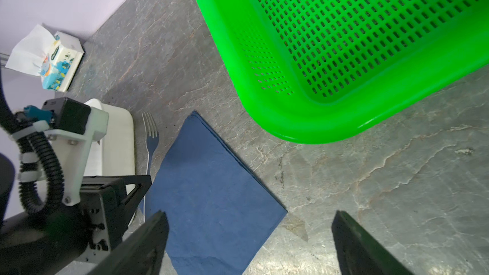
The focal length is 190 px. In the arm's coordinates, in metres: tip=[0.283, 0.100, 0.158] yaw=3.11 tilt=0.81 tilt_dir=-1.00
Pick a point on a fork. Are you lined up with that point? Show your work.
Fork: at (150, 138)
Where the gripper would land if lowered straight down: (312, 180)
Error right in the picture: about -0.300 m
Error up in the picture: about 0.053 m
Picture right, in the arm's axes = (cos(yaw), sin(yaw)) = (cos(3.11), sin(3.11)) = (-1.000, 0.032)
Picture up, in the arm's axes = (-sin(yaw), cos(yaw)) = (-0.032, -1.000)
Move = error right * picture right + error up * picture up = -0.300 * (-1.000, 0.032) + 0.053 * (-0.032, -1.000) = (0.298, -0.063) m
New position = tip + move = (0.283, 0.100) + (0.298, -0.063) = (0.581, 0.037) m
Distance to move = sqrt(0.298^2 + (-0.063)^2) = 0.305 m
Lined up (within 0.02 m)? 0.305 >= 0.02, so no
